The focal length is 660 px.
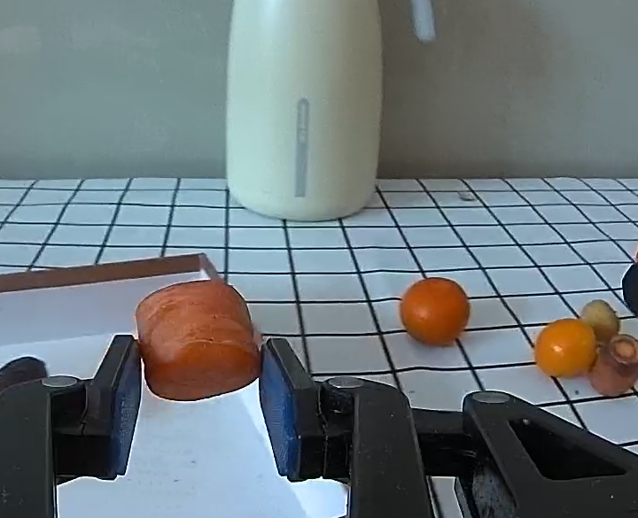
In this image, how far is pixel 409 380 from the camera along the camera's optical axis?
370mm

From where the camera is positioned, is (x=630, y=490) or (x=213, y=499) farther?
(x=213, y=499)

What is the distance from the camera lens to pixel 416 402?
1.155ft

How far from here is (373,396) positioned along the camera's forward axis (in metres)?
0.103

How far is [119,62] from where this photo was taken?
612 millimetres

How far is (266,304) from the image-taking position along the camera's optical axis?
438mm

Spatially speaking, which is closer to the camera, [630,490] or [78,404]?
[630,490]

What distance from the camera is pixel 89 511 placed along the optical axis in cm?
25.8

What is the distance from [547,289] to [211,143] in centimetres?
36.3

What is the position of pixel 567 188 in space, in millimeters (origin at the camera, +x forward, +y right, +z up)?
(671, 267, 69)

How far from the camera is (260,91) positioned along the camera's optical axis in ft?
1.703

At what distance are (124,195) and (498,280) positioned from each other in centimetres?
34.1

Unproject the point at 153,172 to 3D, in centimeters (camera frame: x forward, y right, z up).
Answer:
(66.1, -16.9, 8.9)

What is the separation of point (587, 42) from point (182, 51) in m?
0.437

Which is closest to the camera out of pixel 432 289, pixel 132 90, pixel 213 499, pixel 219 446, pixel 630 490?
pixel 630 490

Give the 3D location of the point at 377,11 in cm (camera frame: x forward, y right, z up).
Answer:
(52.7, 5.3, 20.5)

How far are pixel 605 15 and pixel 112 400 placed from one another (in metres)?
0.709

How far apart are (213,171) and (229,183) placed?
0.090 metres

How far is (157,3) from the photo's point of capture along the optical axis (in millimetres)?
594

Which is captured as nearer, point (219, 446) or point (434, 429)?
point (434, 429)

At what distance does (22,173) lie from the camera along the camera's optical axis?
64.5 cm

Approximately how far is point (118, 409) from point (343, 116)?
0.447 meters

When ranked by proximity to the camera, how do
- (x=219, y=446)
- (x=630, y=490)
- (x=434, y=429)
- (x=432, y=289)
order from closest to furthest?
1. (x=630, y=490)
2. (x=434, y=429)
3. (x=219, y=446)
4. (x=432, y=289)
